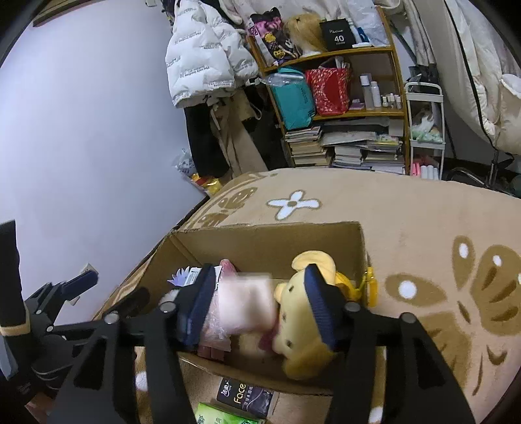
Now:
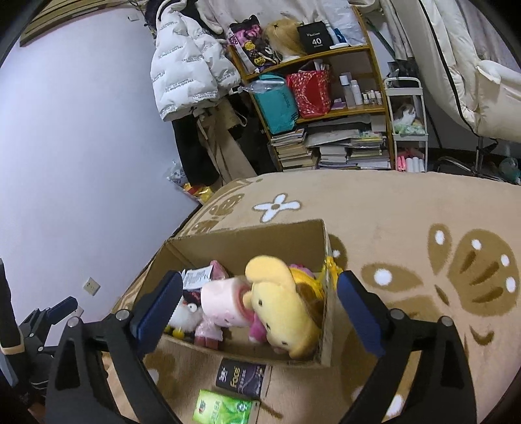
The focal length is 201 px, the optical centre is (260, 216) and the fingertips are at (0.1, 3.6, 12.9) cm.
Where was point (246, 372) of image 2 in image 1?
[252, 389]
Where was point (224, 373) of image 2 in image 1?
[228, 388]
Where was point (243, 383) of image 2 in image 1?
[248, 400]
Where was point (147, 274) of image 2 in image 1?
[147, 267]
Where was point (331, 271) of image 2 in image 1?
[371, 284]
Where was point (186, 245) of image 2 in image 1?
[193, 239]
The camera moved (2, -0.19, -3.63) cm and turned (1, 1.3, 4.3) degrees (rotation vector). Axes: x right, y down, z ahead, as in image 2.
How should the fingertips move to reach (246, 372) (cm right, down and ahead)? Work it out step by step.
Same point in image 1: (252, 389)
Lens distortion: too large to triangulate
Depth ≈ 19.0 cm
Right of the camera ≈ -1.7 cm
Down from the camera ≈ 18.9 cm
From the fingertips = (right, down, depth) - fingertips = (-1.7, 18.9, 19.0) - (0.1, 3.6, 12.9) = (-1.8, 15.3, 6.1) cm
Between the fingers? no
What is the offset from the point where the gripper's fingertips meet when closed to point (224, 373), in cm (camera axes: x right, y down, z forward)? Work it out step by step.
Same point in image 1: (228, 388)
Lens distortion: too large to triangulate
Depth ≈ 19.6 cm
Right of the camera ≈ -4.5 cm
Down from the camera ≈ 20.1 cm
From the fingertips = (right, down, depth) - fingertips = (-4.5, 20.1, 19.6) - (0.1, 3.6, 12.9) = (-4.6, 16.5, 6.7) cm
Between the fingers? no
